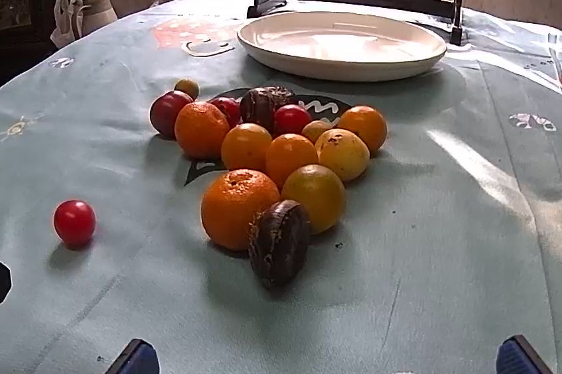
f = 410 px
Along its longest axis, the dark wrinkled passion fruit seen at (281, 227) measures 4 cm.
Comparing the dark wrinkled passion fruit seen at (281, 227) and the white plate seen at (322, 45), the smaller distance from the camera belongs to the dark wrinkled passion fruit.
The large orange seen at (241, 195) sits 21 cm from the camera.
